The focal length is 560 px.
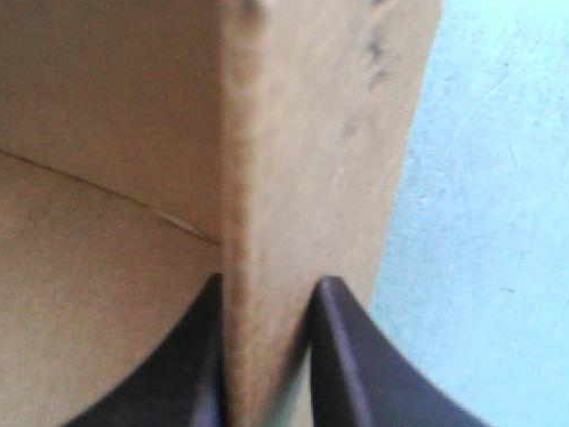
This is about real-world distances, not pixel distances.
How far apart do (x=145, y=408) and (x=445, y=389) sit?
0.159 meters

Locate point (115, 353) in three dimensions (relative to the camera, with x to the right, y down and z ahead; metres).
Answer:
(-0.064, 0.052, 0.218)

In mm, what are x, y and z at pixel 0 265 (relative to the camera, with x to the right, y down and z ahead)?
(-120, 22, 239)

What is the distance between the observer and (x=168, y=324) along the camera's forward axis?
223 mm

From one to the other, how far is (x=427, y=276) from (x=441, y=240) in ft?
0.059

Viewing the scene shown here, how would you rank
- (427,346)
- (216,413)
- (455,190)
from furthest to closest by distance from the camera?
(455,190), (427,346), (216,413)

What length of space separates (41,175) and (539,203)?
223mm

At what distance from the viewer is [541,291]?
22.5 centimetres

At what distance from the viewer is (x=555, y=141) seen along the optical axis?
26.1 centimetres

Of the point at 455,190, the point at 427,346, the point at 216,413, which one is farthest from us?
the point at 455,190

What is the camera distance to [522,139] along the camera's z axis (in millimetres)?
262

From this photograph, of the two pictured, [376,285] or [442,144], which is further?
[442,144]

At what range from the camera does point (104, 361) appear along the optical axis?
216 mm

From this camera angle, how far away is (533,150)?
0.259 meters

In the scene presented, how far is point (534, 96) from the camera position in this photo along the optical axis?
27.4cm

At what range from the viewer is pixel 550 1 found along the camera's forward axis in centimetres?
30.8

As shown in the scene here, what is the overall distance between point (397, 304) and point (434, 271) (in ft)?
0.071

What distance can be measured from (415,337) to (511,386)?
0.035 metres

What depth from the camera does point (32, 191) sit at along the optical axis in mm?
258

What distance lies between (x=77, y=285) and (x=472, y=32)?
0.233 metres

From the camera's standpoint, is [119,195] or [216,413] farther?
[119,195]

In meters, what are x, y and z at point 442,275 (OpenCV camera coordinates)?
(0.063, 0.024, 0.230)

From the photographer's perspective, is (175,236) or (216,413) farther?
(175,236)
